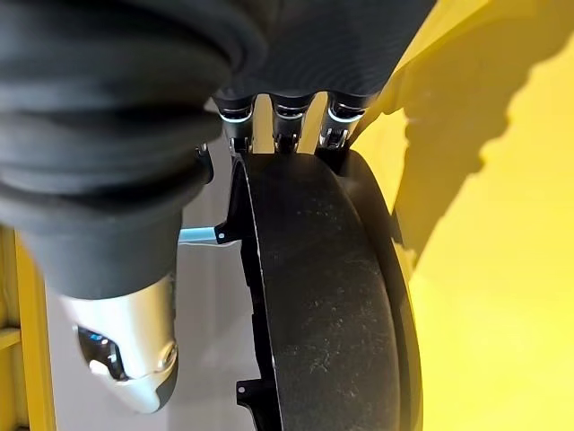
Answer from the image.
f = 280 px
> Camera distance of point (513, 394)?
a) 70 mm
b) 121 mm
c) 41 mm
b
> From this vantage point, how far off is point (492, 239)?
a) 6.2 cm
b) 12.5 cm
b
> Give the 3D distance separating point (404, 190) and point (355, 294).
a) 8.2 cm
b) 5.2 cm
a
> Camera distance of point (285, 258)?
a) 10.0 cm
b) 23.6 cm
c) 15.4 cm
a
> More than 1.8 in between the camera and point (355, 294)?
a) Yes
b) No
a
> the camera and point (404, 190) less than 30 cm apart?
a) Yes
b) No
a
